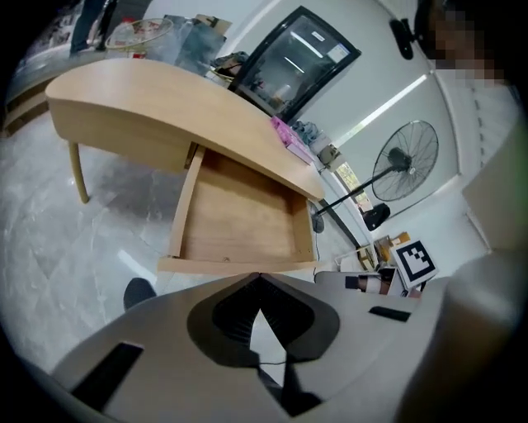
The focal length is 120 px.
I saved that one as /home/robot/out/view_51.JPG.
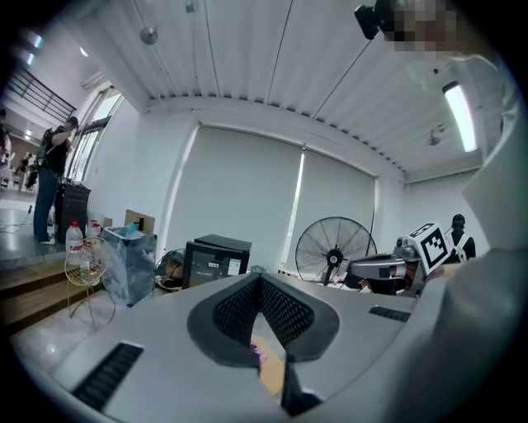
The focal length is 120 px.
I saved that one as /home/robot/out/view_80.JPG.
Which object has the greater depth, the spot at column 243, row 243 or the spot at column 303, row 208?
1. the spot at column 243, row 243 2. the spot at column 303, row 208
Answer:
2
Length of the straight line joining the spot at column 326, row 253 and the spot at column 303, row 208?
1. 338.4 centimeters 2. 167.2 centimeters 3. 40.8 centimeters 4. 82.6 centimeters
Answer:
4
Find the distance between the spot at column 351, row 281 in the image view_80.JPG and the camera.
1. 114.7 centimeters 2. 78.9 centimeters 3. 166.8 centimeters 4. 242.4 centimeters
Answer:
3
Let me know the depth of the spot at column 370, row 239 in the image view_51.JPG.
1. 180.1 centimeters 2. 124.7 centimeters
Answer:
1
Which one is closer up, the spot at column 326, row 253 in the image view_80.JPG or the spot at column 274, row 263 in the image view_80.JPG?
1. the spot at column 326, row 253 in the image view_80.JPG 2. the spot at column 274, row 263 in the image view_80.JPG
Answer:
1
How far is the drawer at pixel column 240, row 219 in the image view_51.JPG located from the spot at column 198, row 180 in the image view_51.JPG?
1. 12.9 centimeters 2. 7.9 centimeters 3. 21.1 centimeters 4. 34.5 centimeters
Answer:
1
